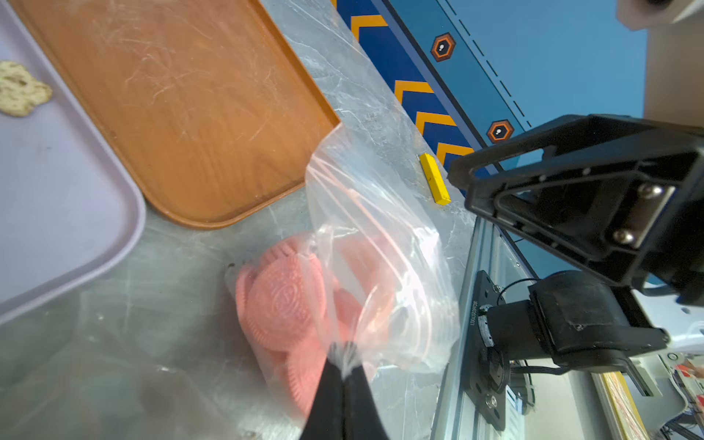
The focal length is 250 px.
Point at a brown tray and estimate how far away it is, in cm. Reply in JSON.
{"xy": [187, 77], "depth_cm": 20.2}
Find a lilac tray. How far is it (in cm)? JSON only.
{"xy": [72, 202], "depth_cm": 12.6}
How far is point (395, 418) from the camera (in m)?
0.199
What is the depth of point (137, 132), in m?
0.160
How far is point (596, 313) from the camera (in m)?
0.241
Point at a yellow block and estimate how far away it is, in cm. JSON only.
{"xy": [438, 190], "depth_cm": 41.6}
